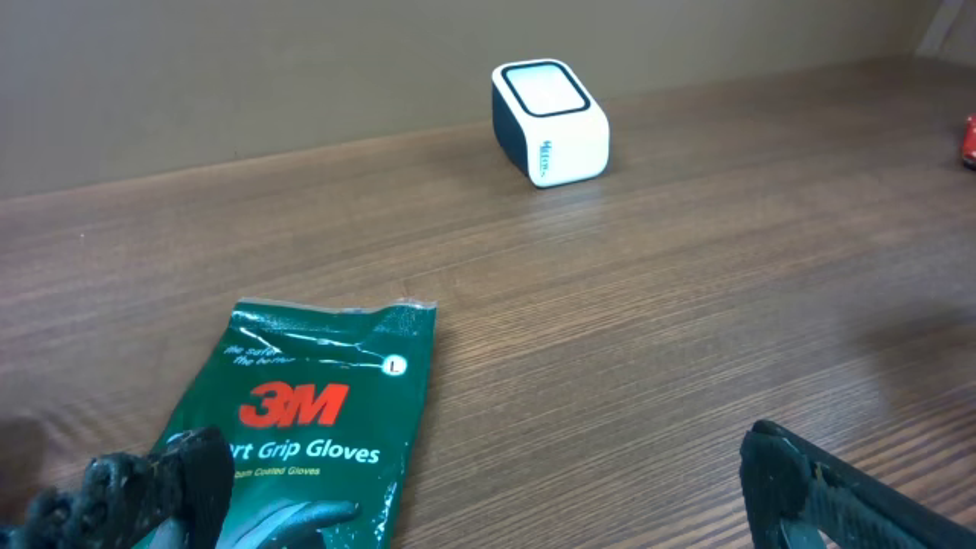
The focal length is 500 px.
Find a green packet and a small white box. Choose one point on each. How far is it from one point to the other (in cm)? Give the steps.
Green packet: at (310, 383), depth ≈ 28.0 cm
Small white box: at (551, 122), depth ≈ 46.1 cm
Difference in the image plane ≈ 25.8 cm
Depth difference = 46.1 − 28.0 = 18.1 cm
Distance = √(difference in the image plane² + depth difference²) = √(25.8² + 18.1²) = 31.5 cm
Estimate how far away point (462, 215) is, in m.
0.448
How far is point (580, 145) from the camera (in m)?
0.470
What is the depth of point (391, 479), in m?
0.235
